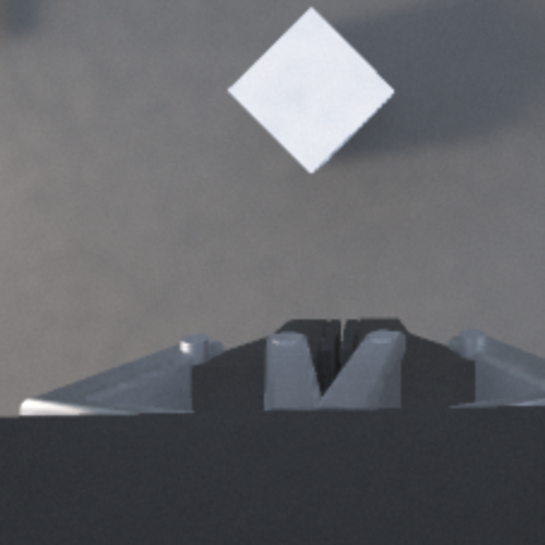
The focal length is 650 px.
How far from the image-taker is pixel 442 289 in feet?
0.740

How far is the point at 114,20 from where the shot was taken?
0.223m

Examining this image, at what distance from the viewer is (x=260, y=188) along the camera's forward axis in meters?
0.228

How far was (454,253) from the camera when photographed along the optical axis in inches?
8.74

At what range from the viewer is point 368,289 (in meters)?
0.230

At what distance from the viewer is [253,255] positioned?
0.234 metres

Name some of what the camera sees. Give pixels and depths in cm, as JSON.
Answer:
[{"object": "block", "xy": [310, 90], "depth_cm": 18.4}]

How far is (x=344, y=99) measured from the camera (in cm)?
18.3
